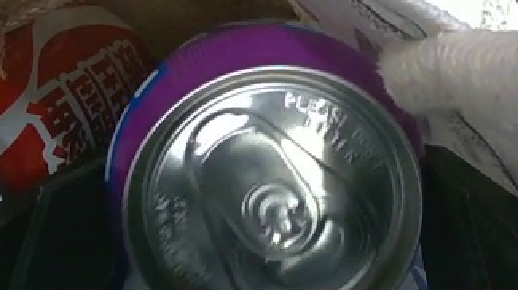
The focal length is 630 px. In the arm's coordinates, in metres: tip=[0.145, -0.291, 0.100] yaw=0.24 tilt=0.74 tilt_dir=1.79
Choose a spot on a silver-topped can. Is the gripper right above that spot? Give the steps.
Silver-topped can: pixel (263, 174)
Where the gripper would land: (268, 160)
Gap right in the picture ≈ 0.000 m
Gap up in the picture ≈ 0.007 m (measured parallel to the ground, though from here the point appears below the landing spot)
Picture right, in the arm's axes = (cos(yaw), sin(yaw)) = (cos(0.24), sin(0.24)) = (0.971, 0.238)
Picture up, in the arm's axes = (-sin(yaw), cos(yaw)) = (-0.238, 0.971)
Move = gap right × picture right + gap up × picture up = 0.000 × (0.971, 0.238) + 0.007 × (-0.238, 0.971) = (-0.002, 0.007) m
Target = tip + move = (0.145, -0.291) + (-0.002, 0.007) = (0.143, -0.284) m
Distance to move = √((-0.002)² + 0.007²) = 0.007 m
Lined up (within 0.02 m)? 0.007 < 0.02, so yes
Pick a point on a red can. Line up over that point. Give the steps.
Red can: pixel (75, 66)
Where the gripper would land: (268, 160)
Gap right in the picture ≈ -0.045 m
Gap up in the picture ≈ 0.023 m
Picture right, in the arm's axes = (cos(yaw), sin(yaw)) = (cos(0.24), sin(0.24)) = (0.971, 0.238)
Picture up, in the arm's axes = (-sin(yaw), cos(yaw)) = (-0.238, 0.971)
Move = gap right × picture right + gap up × picture up = -0.045 × (0.971, 0.238) + 0.023 × (-0.238, 0.971) = (-0.049, 0.012) m
Target = tip + move = (0.145, -0.291) + (-0.049, 0.012) = (0.096, -0.279) m
Distance to move = √((-0.049)² + 0.012²) = 0.050 m
Already lined up (within 0.02 m)? 0.050 ≥ 0.02, so no
